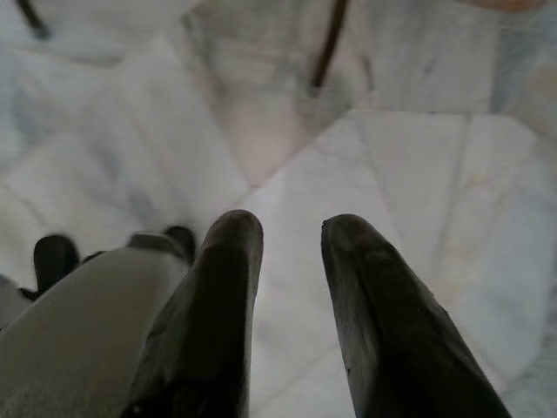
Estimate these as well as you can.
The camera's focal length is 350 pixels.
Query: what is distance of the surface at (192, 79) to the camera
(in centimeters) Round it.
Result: Depth: 62 cm.
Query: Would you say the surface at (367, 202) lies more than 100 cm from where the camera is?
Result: No.
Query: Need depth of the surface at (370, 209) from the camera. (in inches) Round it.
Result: Its depth is about 26 in.
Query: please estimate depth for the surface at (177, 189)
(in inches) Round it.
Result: Estimated at 25 in.
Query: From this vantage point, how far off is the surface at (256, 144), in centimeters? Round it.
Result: About 64 cm from the camera.
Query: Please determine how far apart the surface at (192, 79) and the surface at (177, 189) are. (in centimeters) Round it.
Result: About 20 cm apart.
